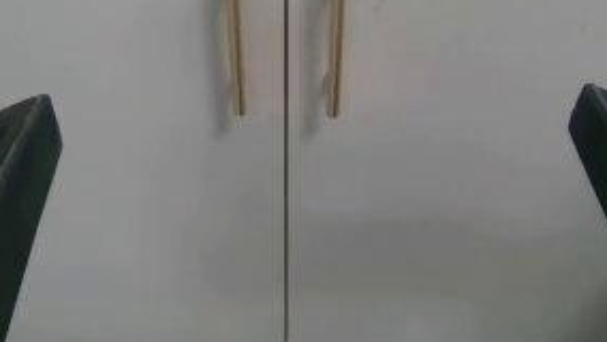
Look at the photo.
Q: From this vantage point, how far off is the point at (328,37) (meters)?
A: 0.562 m
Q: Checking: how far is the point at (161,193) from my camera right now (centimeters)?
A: 68.8 cm
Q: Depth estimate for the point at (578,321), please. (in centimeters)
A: 83.3 cm
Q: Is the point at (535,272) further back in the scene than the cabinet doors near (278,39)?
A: Yes
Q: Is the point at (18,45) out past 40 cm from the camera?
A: Yes
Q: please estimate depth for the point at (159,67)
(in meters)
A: 0.581 m
